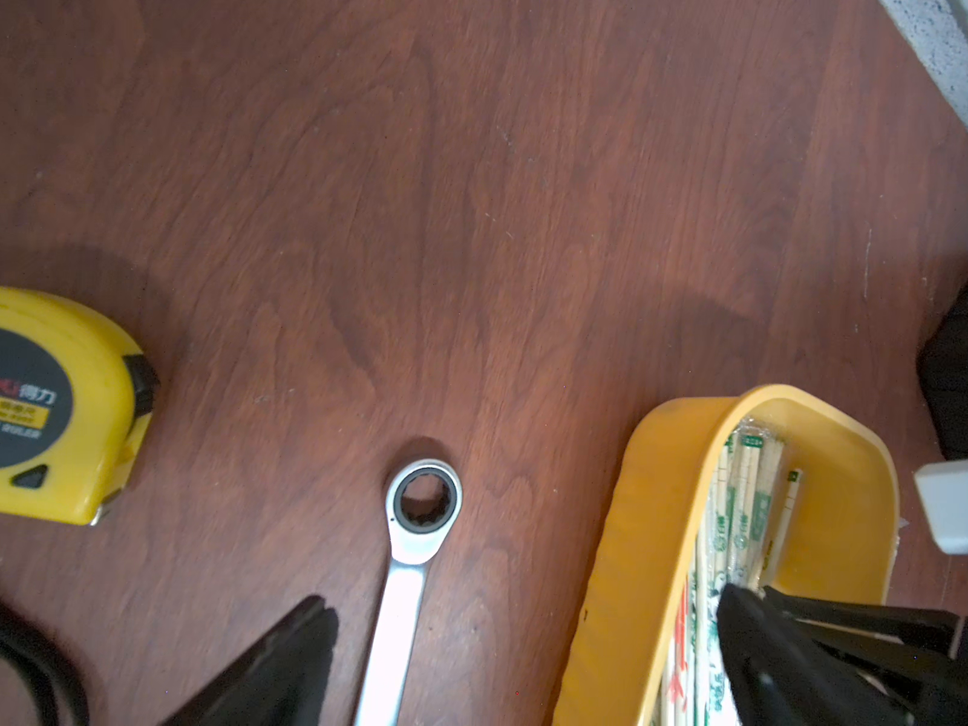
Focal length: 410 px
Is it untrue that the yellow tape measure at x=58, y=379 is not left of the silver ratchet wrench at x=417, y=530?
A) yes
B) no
A)
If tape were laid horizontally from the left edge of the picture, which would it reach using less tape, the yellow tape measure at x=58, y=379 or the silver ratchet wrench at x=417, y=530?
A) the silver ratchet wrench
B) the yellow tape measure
B)
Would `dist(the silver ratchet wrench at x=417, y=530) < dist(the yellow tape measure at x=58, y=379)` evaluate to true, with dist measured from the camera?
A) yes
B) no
B)
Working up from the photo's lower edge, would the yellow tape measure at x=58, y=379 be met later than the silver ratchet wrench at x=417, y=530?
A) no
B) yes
B)
